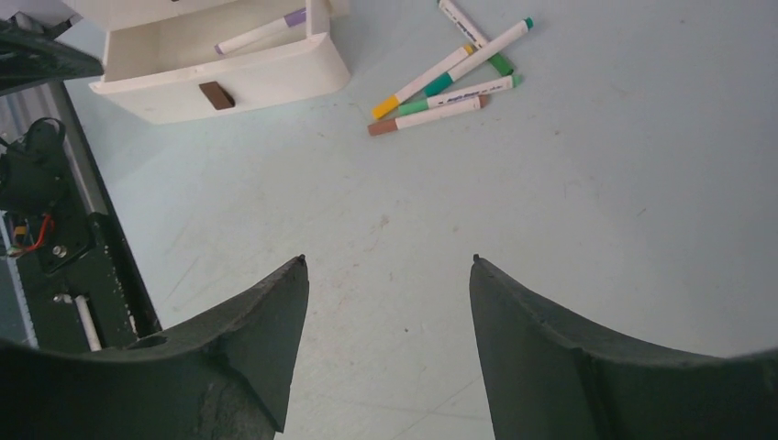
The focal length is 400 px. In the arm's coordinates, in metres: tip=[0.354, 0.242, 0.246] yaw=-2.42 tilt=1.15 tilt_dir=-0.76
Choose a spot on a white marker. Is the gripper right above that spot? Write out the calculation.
White marker: pixel (519, 29)
Going straight down, the gripper lands at: (440, 298)
Gap right in the picture ≈ 0.088 m
Gap up in the picture ≈ 0.256 m
Picture right, in the arm's axes = (cos(yaw), sin(yaw)) = (cos(-2.42), sin(-2.42)) = (-0.751, -0.661)
Picture up, in the arm's axes = (-sin(yaw), cos(yaw)) = (0.661, -0.751)
Move = gap right × picture right + gap up × picture up = 0.088 × (-0.751, -0.661) + 0.256 × (0.661, -0.751) = (0.103, -0.250) m
New position = tip + move = (0.354, 0.242) + (0.103, -0.250) = (0.457, -0.008) m
Distance to move = √(0.103² + (-0.250)²) = 0.270 m
Lined up (within 0.02 m)? 0.270 ≥ 0.02, so no
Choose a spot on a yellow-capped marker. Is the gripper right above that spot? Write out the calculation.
Yellow-capped marker: pixel (412, 89)
Going straight down, the gripper lands at: (440, 298)
Gap right in the picture ≈ -0.021 m
Gap up in the picture ≈ 0.213 m
Picture right, in the arm's axes = (cos(yaw), sin(yaw)) = (cos(-2.42), sin(-2.42)) = (-0.751, -0.661)
Picture up, in the arm's axes = (-sin(yaw), cos(yaw)) = (0.661, -0.751)
Move = gap right × picture right + gap up × picture up = -0.021 × (-0.751, -0.661) + 0.213 × (0.661, -0.751) = (0.157, -0.146) m
New position = tip + move = (0.354, 0.242) + (0.157, -0.146) = (0.511, 0.096) m
Distance to move = √(0.157² + (-0.146)²) = 0.214 m
Lined up (within 0.02 m)? 0.214 ≥ 0.02, so no
